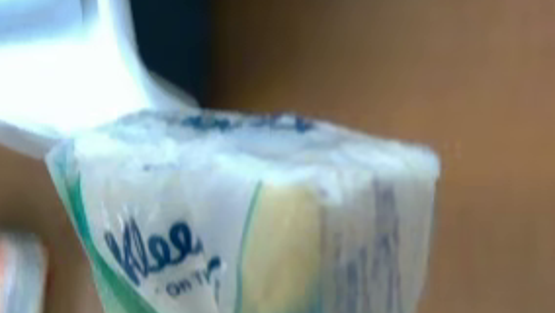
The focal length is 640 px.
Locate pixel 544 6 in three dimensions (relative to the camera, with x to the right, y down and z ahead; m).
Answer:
(0.084, -0.047, 0.200)

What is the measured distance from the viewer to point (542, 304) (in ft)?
0.619

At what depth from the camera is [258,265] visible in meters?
0.061

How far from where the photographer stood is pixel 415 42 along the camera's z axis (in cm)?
21.7

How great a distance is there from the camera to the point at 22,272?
0.268 metres

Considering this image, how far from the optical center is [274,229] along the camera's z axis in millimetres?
60

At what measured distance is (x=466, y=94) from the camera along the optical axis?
20.7 cm

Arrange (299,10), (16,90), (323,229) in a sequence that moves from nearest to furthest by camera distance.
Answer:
(323,229) → (16,90) → (299,10)

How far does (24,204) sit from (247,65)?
0.126 meters

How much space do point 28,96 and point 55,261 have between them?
94 millimetres

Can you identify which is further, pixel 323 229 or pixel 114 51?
pixel 114 51

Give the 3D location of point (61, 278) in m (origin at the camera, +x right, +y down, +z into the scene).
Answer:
(-0.094, 0.054, 0.276)

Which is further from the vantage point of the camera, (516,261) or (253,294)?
(516,261)

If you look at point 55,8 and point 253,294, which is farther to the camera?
point 55,8

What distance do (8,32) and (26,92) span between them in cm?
2.0

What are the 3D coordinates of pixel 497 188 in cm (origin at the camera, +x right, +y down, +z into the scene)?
(7.0, 1.0, 19.9)

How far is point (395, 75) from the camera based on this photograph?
0.718 feet

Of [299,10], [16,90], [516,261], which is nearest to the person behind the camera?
[516,261]

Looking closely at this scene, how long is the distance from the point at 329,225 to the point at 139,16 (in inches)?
6.29

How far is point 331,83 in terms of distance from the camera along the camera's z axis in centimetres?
22.9

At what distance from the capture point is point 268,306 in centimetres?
6.1

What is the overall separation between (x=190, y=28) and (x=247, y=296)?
189mm

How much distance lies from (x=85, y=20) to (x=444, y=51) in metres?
0.114
